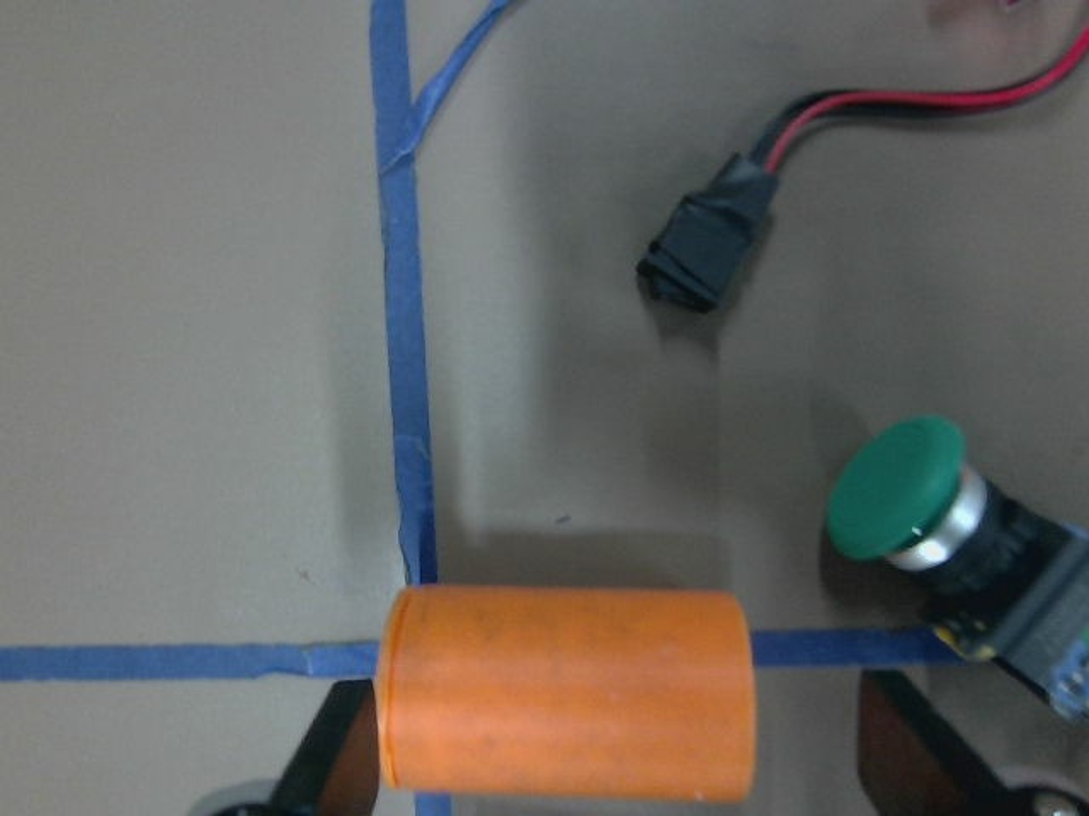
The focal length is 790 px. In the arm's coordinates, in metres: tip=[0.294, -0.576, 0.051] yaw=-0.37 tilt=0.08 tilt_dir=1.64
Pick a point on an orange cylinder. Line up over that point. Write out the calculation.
Orange cylinder: pixel (567, 691)
Where the gripper would land: (610, 693)
Gap right in the image ≈ -0.009 m
Gap up in the image ≈ 0.001 m
Image right, in the arm's axes = (cos(yaw), sin(yaw)) = (cos(-0.37), sin(-0.37)) = (0.932, -0.362)
Image up, in the arm's axes = (-sin(yaw), cos(yaw)) = (0.362, 0.932)
Move = gap right * image right + gap up * image up = -0.009 * (0.932, -0.362) + 0.001 * (0.362, 0.932) = (-0.008, 0.004) m
New position = tip + move = (0.294, -0.576) + (-0.008, 0.004) = (0.286, -0.572) m
Distance to move = sqrt((-0.008)^2 + 0.004^2) = 0.009 m
Lined up before the move (within 0.02 m)? 0.009 < 0.02, so yes
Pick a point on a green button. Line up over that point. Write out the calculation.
Green button: pixel (902, 495)
Where the gripper would land: (610, 693)
Gap right in the image ≈ 0.065 m
Gap up in the image ≈ 0.036 m
Image right, in the arm's axes = (cos(yaw), sin(yaw)) = (cos(-0.37), sin(-0.37)) = (0.932, -0.362)
Image up, in the arm's axes = (-sin(yaw), cos(yaw)) = (0.362, 0.932)
Move = gap right * image right + gap up * image up = 0.065 * (0.932, -0.362) + 0.036 * (0.362, 0.932) = (0.074, 0.010) m
New position = tip + move = (0.294, -0.576) + (0.074, 0.010) = (0.368, -0.566) m
Distance to move = sqrt(0.074^2 + 0.010^2) = 0.075 m
Lined up before the move (within 0.02 m)? 0.075 >= 0.02, so no
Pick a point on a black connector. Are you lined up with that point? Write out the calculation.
Black connector: pixel (706, 255)
Where the gripper would land: (610, 693)
Gap right in the image ≈ 0.026 m
Gap up in the image ≈ 0.091 m
Image right, in the arm's axes = (cos(yaw), sin(yaw)) = (cos(-0.37), sin(-0.37)) = (0.932, -0.362)
Image up, in the arm's axes = (-sin(yaw), cos(yaw)) = (0.362, 0.932)
Move = gap right * image right + gap up * image up = 0.026 * (0.932, -0.362) + 0.091 * (0.362, 0.932) = (0.057, 0.075) m
New position = tip + move = (0.294, -0.576) + (0.057, 0.075) = (0.351, -0.501) m
Distance to move = sqrt(0.057^2 + 0.075^2) = 0.094 m
Lined up (within 0.02 m)? 0.094 >= 0.02, so no
